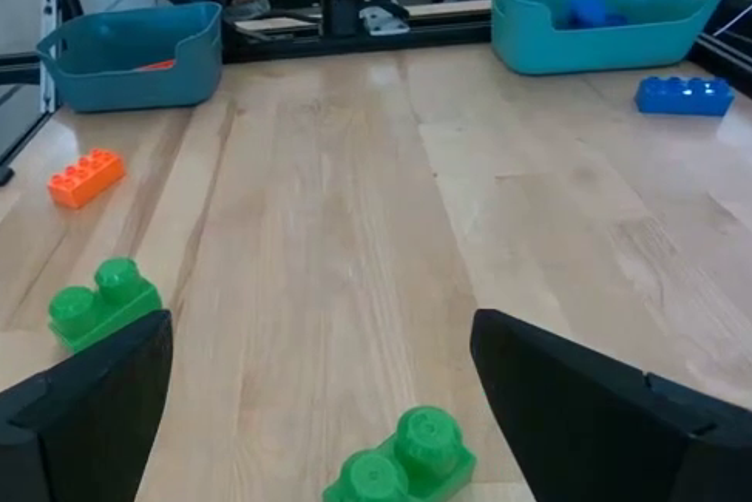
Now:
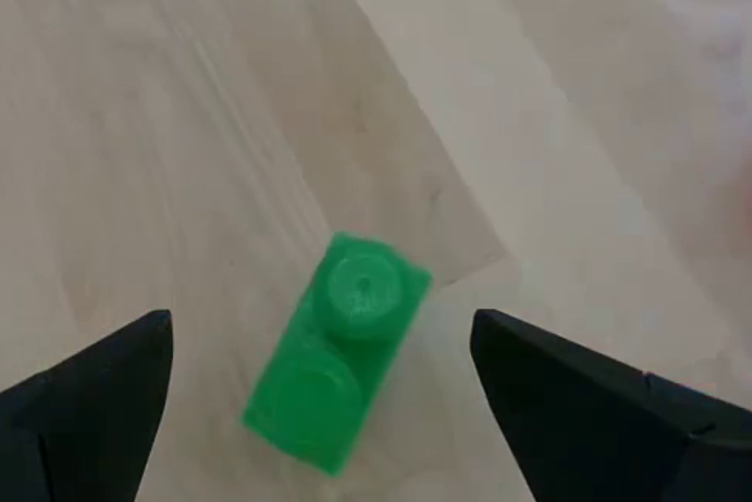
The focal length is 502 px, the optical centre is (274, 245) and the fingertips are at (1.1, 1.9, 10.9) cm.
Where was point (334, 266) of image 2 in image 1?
[414, 414]
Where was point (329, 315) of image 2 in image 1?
[402, 438]
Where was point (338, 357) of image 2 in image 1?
[399, 468]
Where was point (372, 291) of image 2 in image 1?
[433, 432]
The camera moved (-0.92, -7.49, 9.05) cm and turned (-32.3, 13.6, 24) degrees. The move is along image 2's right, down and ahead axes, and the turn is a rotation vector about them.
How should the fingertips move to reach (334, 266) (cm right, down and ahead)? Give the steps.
Match in image 1: (414, 414)
Lens distortion: small
Without the rotation = (414, 414) rotated by (32.3, -13.6, -24) degrees = (287, 84)
Shift in y = 84 - 266 = -182 px
Pixels from centre = 84 - 245 = -161 px
Depth = (focal length * move down - pixels from centre * move ahead) / shift = (502 * (-7.49) - (-161) * 9.05) / (-182) = (-3759.98 - (-1457.05)) / (-182) = -2302.93 / (-182) = 12.7 cm
Right of the camera = (x - centre x) * depth / focal length = (334 - 274) * 12.7 / 502 = 1.5 cm
Down from the camera = (y - centre y) * depth / focal length = (266 - 245) * 12.7 / 502 = 0.5 cm
Offset = (right, down, depth) - fingertips = (1.5, 0.5, 12.7) - (1.1, 1.9, 10.9) = (0.4, -1.4, 1.8) cm
Would closing now pinch that exact spot? no
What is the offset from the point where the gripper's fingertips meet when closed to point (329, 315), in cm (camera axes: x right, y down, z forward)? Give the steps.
Match in image 1: (402, 438)
Lens distortion: small
Without the rotation = (402, 438) rotated by (32.3, -13.6, -24) degrees = (283, 110)
Shift in y = 110 - 315 = -205 px
Pixels from centre = 110 - 245 = -135 px
Depth = (focal length * move down - pixels from centre * move ahead) / shift = (502 * (-7.49) - (-135) * 9.05) / (-205) = (-3759.98 - (-1221.75)) / (-205) = -2538.23 / (-205) = 12.4 cm
Right of the camera = (x - centre x) * depth / focal length = (329 - 274) * 12.4 / 502 = 1.4 cm
Down from the camera = (y - centre y) * depth / focal length = (315 - 245) * 12.4 / 502 = 1.7 cm
Offset = (right, down, depth) - fingertips = (1.4, 1.7, 12.4) - (1.1, 1.9, 10.9) = (0.3, -0.2, 1.5) cm
Would closing now pinch that exact spot? maybe
